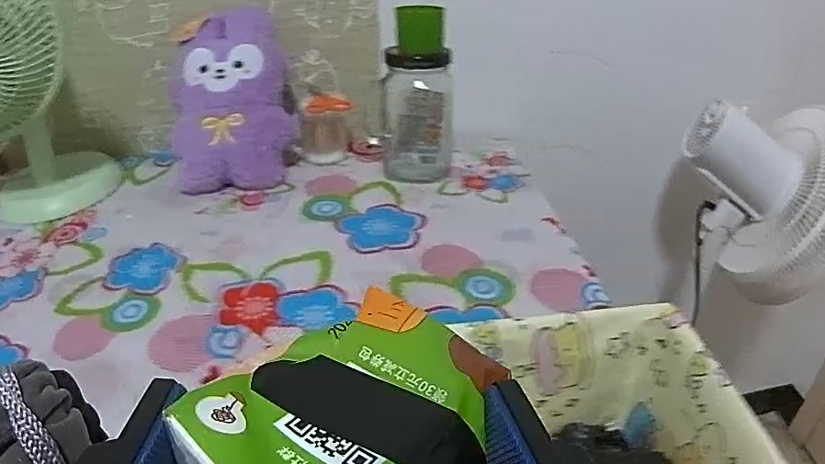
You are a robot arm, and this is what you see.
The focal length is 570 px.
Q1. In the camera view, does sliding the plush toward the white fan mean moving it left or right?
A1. right

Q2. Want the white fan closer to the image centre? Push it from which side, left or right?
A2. right

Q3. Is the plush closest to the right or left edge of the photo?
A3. left

